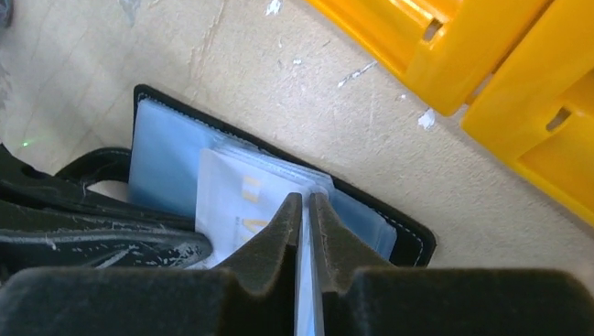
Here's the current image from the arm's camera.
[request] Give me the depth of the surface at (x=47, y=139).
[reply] About 10.7 inches.
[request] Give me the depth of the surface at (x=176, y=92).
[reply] About 7.5 inches.
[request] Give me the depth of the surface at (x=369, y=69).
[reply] About 5.4 inches.
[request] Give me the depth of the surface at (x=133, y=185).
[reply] About 8.3 inches.
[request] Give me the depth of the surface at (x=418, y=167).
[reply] About 5.4 inches.
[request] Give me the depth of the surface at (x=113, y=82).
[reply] About 8.4 inches.
